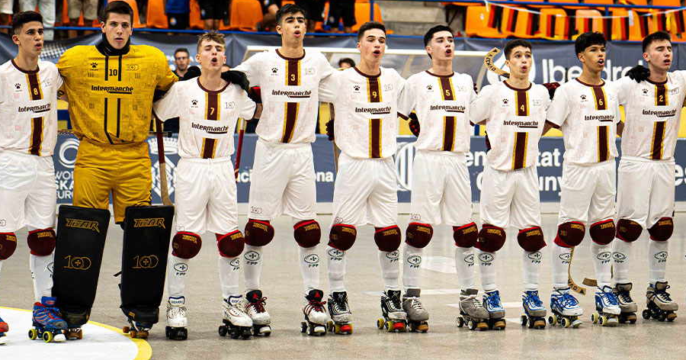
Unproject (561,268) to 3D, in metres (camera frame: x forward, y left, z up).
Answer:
(7.58, -1.72, -0.70)

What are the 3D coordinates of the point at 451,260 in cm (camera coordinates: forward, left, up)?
(1125, -127, -94)

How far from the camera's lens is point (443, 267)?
10.7 meters

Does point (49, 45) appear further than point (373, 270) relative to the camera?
Yes

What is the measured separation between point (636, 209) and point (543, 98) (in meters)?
1.18

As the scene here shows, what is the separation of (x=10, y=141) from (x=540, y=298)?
4.33 meters

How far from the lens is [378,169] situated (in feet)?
23.7

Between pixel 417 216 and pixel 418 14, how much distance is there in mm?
11552

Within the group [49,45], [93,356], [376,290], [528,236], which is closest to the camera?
[93,356]

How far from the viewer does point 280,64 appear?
723 cm

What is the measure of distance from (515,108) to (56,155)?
916 centimetres

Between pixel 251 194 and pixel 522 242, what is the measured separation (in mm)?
2111

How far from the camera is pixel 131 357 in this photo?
20.3 feet

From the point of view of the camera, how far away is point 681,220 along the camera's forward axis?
16.0m

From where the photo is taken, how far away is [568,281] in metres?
7.63

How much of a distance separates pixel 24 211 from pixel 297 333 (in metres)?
2.11

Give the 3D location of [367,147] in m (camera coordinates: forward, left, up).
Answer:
(7.22, -0.19, 0.24)

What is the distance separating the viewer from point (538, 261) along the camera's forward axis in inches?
295

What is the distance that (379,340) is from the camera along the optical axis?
22.7ft

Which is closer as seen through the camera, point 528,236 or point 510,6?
point 528,236

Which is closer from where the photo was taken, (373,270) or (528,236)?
(528,236)

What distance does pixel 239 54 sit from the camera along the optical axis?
1527 cm

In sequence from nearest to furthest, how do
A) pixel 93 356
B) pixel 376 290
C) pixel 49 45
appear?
pixel 93 356 < pixel 376 290 < pixel 49 45
